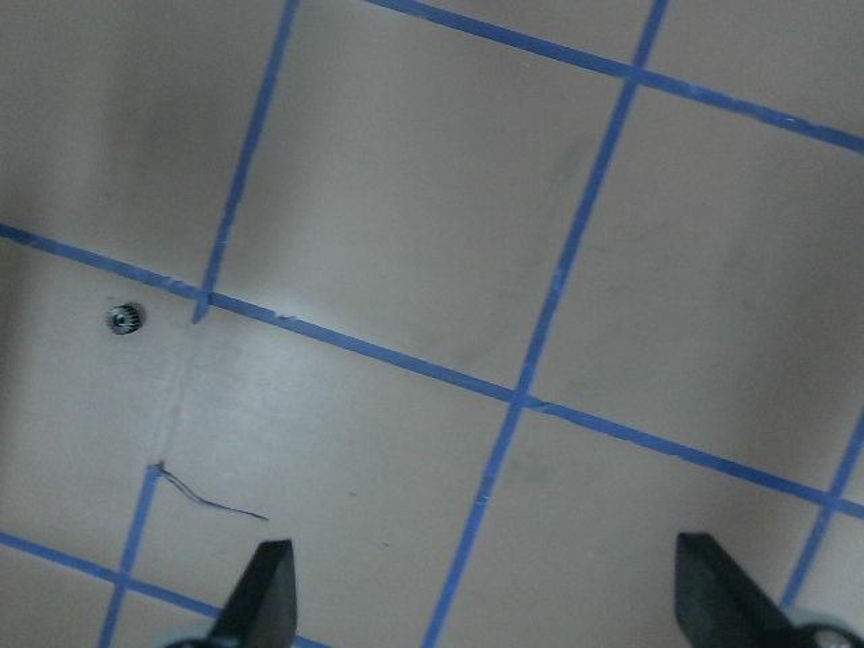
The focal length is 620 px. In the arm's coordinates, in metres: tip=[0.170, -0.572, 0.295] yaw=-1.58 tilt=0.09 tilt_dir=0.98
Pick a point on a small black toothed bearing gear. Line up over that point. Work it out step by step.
Small black toothed bearing gear: at (124, 320)
Spot straight below the gripper: (482, 384)
Gap right in the picture: about -0.267 m
Gap up in the picture: about 0.050 m
Picture right, in the arm's axes = (cos(yaw), sin(yaw)) = (cos(-1.58), sin(-1.58)) = (-0.009, -1.000)
Picture up, in the arm's axes = (-sin(yaw), cos(yaw)) = (1.000, -0.009)
Move = gap right * picture right + gap up * picture up = -0.267 * (-0.009, -1.000) + 0.050 * (1.000, -0.009) = (0.052, 0.267) m
New position = tip + move = (0.170, -0.572) + (0.052, 0.267) = (0.222, -0.305) m
Length of the move = sqrt(0.052^2 + 0.267^2) = 0.272 m
Lined up before the move (within 0.02 m)? 0.272 >= 0.02, so no
